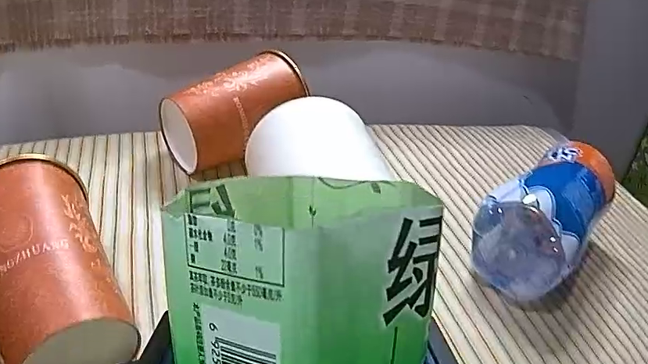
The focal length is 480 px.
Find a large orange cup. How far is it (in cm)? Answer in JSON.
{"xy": [26, 243], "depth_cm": 15.6}
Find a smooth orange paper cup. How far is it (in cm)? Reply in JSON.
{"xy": [208, 119], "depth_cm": 28.2}
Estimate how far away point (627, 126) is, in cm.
61.6
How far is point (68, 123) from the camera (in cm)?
36.7
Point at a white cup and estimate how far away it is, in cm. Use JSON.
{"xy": [321, 137], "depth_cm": 22.8}
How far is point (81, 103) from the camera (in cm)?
36.3
